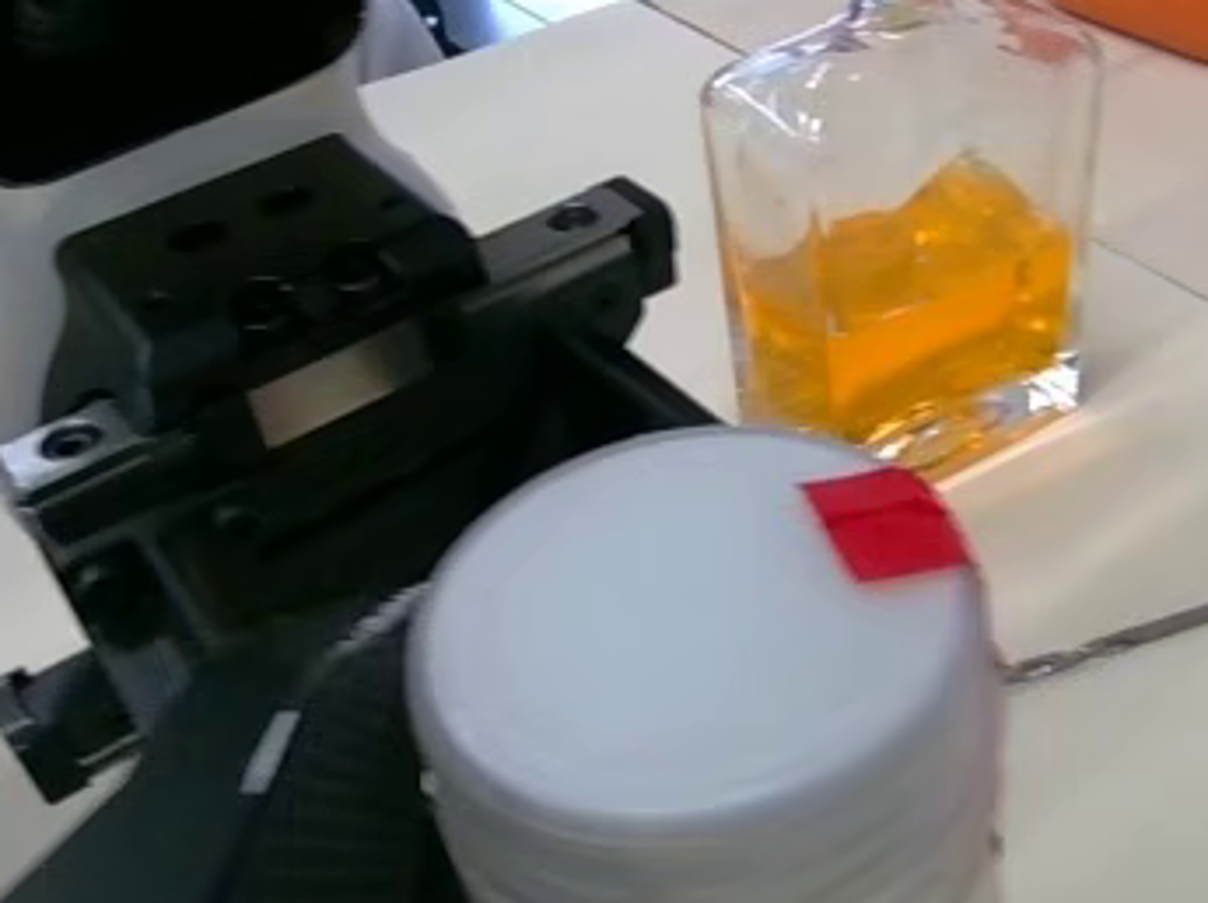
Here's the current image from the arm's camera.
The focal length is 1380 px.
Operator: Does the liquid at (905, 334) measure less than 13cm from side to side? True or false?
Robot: true
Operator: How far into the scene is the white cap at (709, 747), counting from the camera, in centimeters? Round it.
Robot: 7cm
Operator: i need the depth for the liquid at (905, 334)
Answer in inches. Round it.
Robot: 14in
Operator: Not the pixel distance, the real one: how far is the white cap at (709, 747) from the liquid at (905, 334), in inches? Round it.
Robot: 12in
